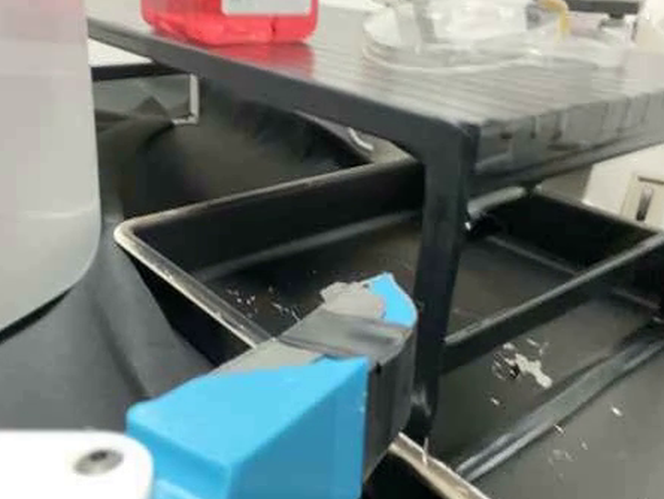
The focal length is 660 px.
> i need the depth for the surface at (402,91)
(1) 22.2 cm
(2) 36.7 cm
1
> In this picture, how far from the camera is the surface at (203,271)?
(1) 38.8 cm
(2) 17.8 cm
1
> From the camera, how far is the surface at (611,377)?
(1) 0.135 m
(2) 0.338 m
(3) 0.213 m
2
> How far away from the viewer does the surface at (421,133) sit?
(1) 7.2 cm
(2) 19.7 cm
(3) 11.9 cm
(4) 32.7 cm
2
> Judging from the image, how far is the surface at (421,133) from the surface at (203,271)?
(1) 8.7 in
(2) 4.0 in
1
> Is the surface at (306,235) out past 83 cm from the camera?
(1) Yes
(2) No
2
